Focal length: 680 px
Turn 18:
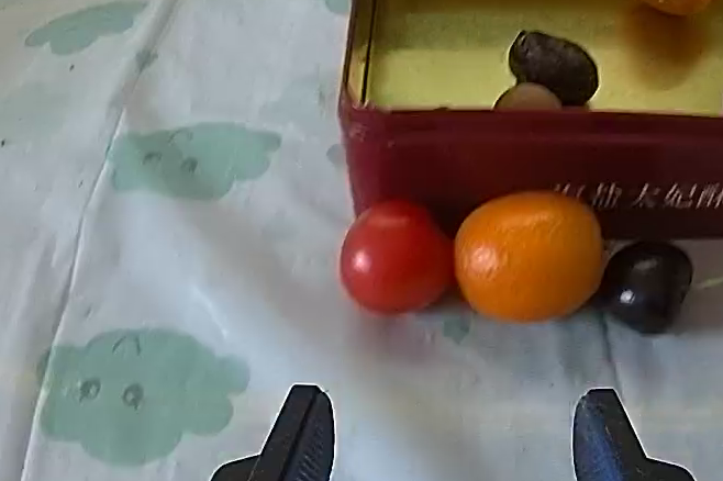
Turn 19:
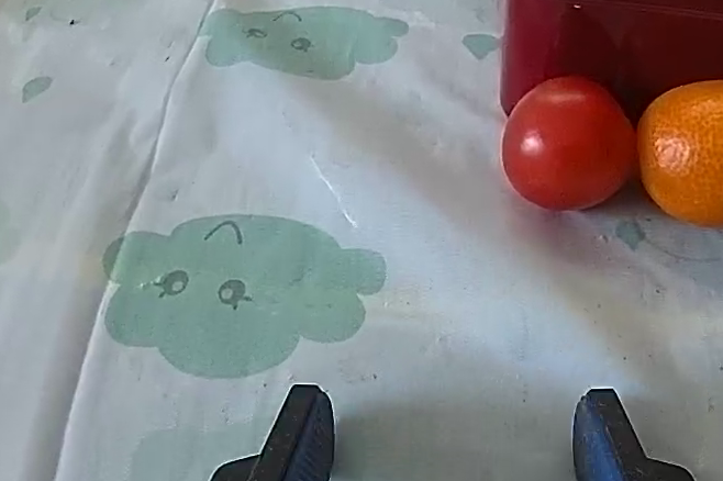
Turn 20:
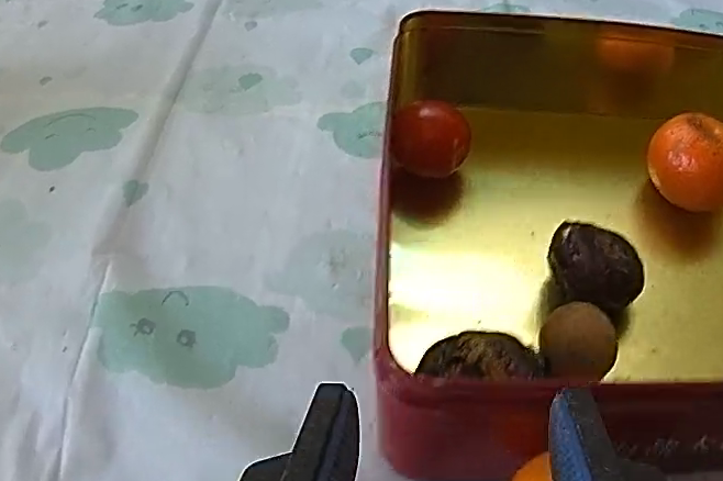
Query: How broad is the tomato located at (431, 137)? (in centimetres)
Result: about 3.2cm
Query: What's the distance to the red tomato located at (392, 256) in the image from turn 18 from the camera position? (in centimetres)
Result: about 17.9cm
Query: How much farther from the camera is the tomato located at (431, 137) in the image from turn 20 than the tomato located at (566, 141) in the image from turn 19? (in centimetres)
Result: 10.5cm
